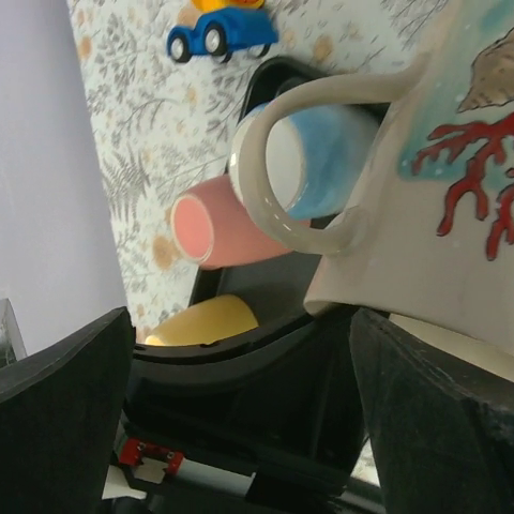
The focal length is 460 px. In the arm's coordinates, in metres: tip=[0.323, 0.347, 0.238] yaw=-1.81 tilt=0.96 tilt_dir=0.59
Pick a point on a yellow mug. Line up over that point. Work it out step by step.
Yellow mug: at (217, 318)
Spot straight below the gripper: (313, 291)
Offset right in the image ≈ -0.235 m
Offset up in the image ≈ -0.127 m
Image right, in the arm's axes = (cos(yaw), sin(yaw)) = (cos(-1.81), sin(-1.81)) = (-0.237, -0.972)
Image up, in the arm's axes = (-sin(yaw), cos(yaw)) = (0.972, -0.237)
Move = offset right × image right + offset up × image up = -0.235 × (-0.237, -0.972) + (-0.127) × (0.972, -0.237) = (-0.068, 0.259) m
Goal = tip + move = (0.323, 0.347) + (-0.068, 0.259) = (0.255, 0.606) m
Distance to move = √((-0.068)² + 0.259²) = 0.268 m
Lined up already (within 0.02 m)? 0.268 ≥ 0.02, so no
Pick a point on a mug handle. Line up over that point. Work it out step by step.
Mug handle: at (344, 88)
Spot straight below the gripper: (313, 291)
Offset right in the image ≈ -0.001 m
Offset up in the image ≈ 0.073 m
Image right, in the arm's axes = (cos(yaw), sin(yaw)) = (cos(-1.81), sin(-1.81)) = (-0.237, -0.972)
Image up, in the arm's axes = (-sin(yaw), cos(yaw)) = (0.972, -0.237)
Move = offset right × image right + offset up × image up = -0.001 × (-0.237, -0.972) + 0.073 × (0.972, -0.237) = (0.071, -0.016) m
Goal = tip + move = (0.323, 0.347) + (0.071, -0.016) = (0.394, 0.331) m
Distance to move = √(0.071² + (-0.016)²) = 0.073 m
Lined up already (within 0.02 m)? 0.073 ≥ 0.02, so no
